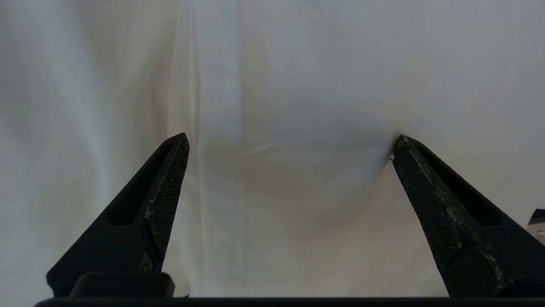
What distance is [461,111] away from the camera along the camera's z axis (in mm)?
142

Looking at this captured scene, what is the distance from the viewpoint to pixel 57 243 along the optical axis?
5.42 inches

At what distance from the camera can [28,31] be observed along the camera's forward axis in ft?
0.350

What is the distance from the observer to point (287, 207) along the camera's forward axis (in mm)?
149

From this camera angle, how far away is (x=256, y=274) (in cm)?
16.0

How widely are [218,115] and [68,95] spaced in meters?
0.063

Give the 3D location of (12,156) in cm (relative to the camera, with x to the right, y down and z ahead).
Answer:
(-10.9, 0.1, 11.4)

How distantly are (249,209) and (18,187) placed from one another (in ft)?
0.341

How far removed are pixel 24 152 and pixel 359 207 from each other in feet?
0.535

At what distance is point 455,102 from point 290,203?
9.9 cm

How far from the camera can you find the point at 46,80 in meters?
0.111

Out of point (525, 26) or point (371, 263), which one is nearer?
point (525, 26)

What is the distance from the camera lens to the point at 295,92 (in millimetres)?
127

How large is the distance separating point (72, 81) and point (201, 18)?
6.0cm

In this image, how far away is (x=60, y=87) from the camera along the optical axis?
0.374 ft

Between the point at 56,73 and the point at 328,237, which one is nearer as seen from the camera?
the point at 56,73

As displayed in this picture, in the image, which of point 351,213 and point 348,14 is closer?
point 348,14

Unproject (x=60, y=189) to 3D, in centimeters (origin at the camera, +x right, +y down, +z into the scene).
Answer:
(-10.0, 1.6, 12.8)

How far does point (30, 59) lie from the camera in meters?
0.108

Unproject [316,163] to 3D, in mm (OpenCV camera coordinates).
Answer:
(21, 4, 137)
